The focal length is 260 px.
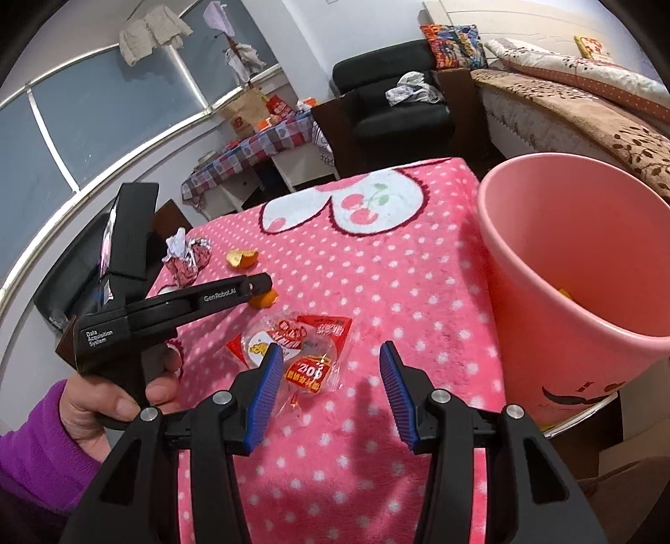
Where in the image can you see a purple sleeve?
(38, 456)

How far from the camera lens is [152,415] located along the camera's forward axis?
0.200ft

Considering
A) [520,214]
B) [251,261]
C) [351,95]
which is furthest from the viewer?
[351,95]

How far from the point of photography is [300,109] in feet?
4.693

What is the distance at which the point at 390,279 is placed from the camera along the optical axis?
0.639 feet

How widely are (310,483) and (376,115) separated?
156.5 cm

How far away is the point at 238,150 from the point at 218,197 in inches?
20.52

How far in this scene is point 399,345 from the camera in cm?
15.4

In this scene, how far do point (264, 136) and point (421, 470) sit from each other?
1.720 m

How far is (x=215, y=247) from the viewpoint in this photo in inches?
15.37

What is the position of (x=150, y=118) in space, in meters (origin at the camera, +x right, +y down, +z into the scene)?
(-1.533, -1.389, 1.410)

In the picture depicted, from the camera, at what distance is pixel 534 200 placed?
191 millimetres

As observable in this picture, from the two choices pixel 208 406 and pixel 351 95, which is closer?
pixel 208 406

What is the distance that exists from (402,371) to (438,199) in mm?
192

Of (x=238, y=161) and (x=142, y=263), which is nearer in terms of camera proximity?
(x=142, y=263)

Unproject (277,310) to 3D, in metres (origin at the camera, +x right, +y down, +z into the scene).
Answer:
(-0.051, 0.024, 0.228)

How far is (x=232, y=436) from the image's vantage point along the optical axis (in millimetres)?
62

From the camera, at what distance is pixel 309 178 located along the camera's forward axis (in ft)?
5.426
